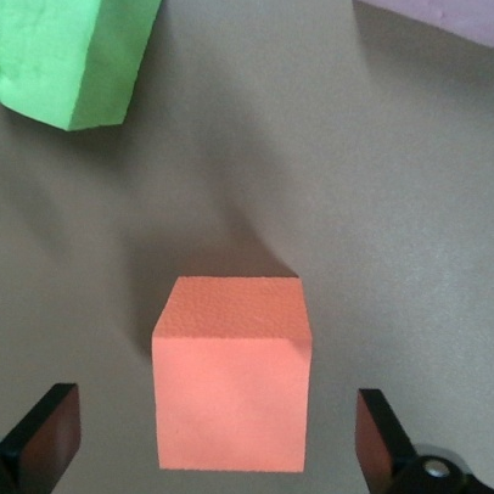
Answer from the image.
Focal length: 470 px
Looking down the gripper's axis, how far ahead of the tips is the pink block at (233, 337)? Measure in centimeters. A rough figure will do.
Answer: 1 cm
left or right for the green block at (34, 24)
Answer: Left
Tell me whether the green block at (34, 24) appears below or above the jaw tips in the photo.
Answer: Above
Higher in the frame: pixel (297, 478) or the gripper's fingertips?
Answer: The gripper's fingertips
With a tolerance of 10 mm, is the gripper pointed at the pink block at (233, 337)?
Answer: No
